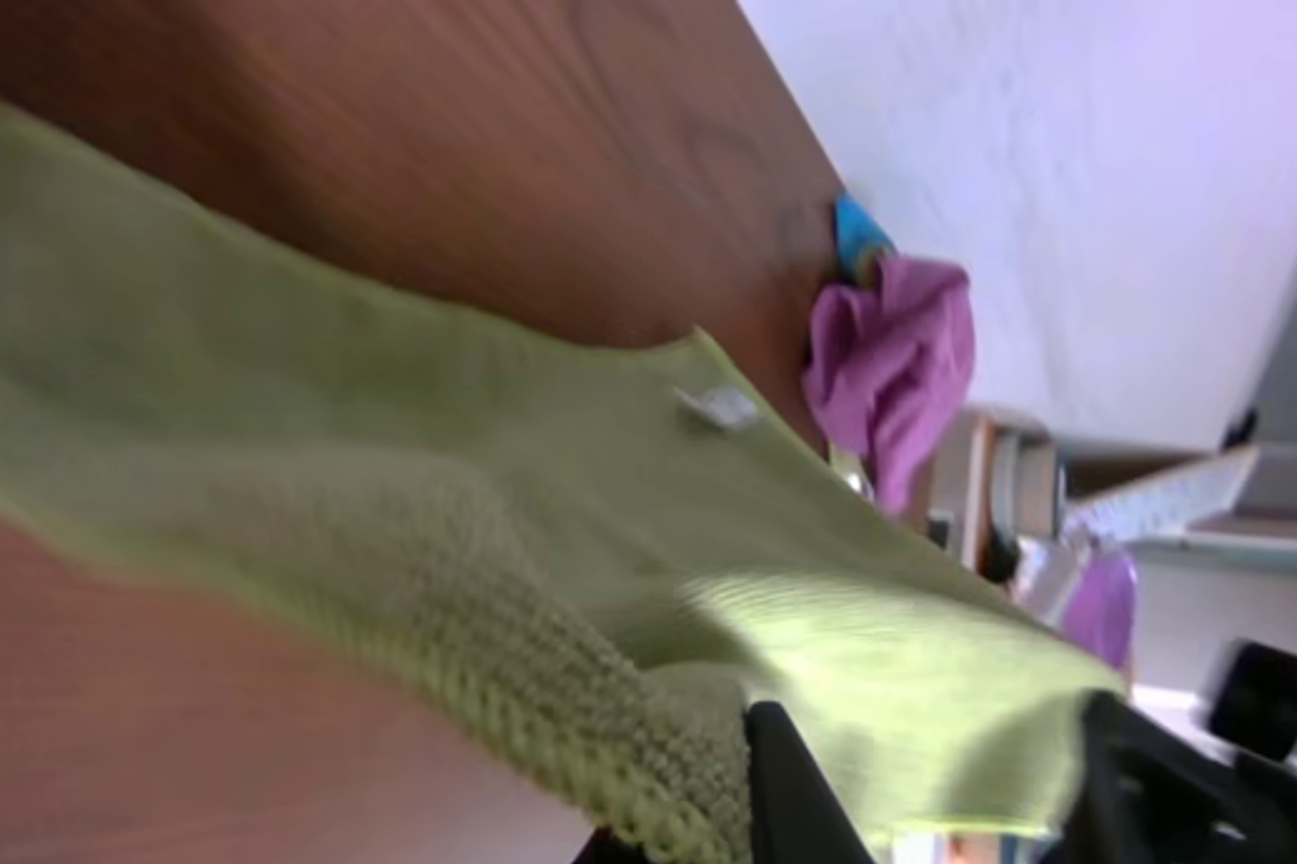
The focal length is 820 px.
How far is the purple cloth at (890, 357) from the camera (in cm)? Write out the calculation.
True size ≈ 18.4 cm
Edges: (874, 484), (903, 255)
Size in pixels = sqrt((903 - 874)^2 + (484 - 255)^2) = 231 px
Distance = focal length * true size / size in pixels = 820 * 18.4 / 231 = 65.3 cm
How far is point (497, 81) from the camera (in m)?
0.307
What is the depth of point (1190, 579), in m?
2.504
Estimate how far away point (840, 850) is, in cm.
6.1
